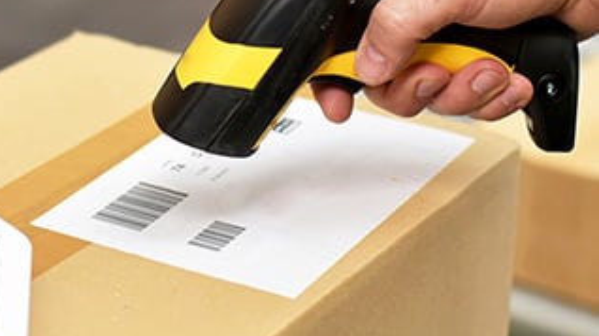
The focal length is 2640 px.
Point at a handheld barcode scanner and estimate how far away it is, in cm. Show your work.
Location: (323, 42)
Edge pixels: (191, 46), (575, 50)
Apparent size = √((575 - 191)² + (50 - 46)²) = 384 px
Actual size ≈ 15.2 cm
Depth = focal length × actual size / apparent size = 2640 × 15.2 / 384 = 104.5 cm
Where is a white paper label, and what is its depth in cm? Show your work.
Location: (260, 197)
Edge pixels: (34, 223), (468, 144)
Apparent size = √((468 - 34)² + (223 - 144)²) = 441 px
Actual size ≈ 17.8 cm
Depth = focal length × actual size / apparent size = 2640 × 17.8 / 441 = 106.6 cm
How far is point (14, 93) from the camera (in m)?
1.17
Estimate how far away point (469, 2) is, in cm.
108.3
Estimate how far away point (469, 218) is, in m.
1.08
